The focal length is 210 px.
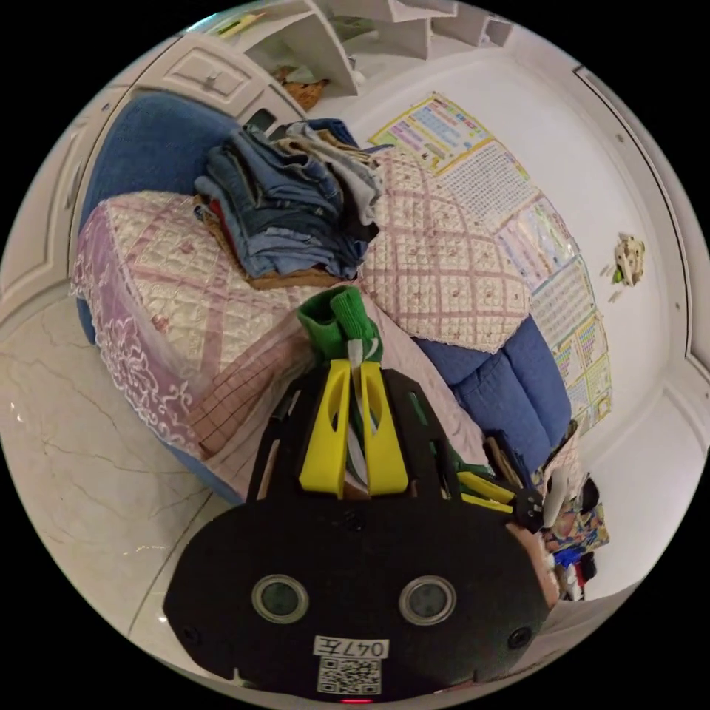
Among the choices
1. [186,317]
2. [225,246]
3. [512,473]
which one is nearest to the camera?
[186,317]

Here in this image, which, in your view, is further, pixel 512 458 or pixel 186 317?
pixel 512 458

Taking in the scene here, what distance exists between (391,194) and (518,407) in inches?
91.57

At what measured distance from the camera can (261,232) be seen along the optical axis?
2.171 feet

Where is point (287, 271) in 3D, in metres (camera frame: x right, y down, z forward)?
(-0.328, -0.417, 0.894)

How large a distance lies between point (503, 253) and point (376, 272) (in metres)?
1.197

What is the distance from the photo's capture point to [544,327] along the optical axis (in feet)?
7.198

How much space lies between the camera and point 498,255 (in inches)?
56.85

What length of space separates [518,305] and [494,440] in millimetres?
1281

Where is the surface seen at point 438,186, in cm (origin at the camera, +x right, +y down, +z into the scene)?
(70.0, -151.1, 135.6)

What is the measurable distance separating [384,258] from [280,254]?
35.55 inches

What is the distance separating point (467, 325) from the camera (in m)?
1.544

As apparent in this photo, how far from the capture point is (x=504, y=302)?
4.956ft

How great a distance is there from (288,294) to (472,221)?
1685 mm

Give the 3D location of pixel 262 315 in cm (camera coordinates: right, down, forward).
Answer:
(-34.3, -16.6, 70.3)

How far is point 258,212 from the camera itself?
2.002 feet

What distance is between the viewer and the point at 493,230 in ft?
6.320

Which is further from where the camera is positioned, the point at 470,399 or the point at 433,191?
the point at 470,399

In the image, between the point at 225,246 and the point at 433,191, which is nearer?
the point at 225,246

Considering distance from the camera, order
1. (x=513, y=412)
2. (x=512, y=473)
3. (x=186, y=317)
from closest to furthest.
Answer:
1. (x=186, y=317)
2. (x=512, y=473)
3. (x=513, y=412)

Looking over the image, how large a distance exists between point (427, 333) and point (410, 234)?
2.618ft

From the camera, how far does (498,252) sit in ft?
4.733

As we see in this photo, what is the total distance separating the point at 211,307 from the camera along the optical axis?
557mm
